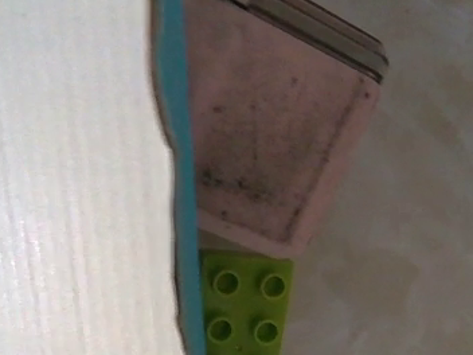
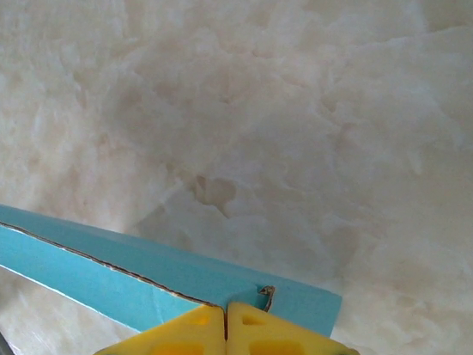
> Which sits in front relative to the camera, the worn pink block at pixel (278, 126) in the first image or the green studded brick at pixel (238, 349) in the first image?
the worn pink block
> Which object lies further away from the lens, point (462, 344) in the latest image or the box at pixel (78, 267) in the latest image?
point (462, 344) in the latest image
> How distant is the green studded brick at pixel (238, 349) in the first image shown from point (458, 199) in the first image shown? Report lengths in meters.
approx. 0.101m
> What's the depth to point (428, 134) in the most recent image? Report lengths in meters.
approx. 0.213m
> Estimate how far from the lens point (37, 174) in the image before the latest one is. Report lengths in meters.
approx. 0.166m
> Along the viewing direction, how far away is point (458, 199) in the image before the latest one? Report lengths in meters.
approx. 0.203m
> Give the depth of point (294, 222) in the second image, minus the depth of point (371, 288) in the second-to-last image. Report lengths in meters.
0.044m
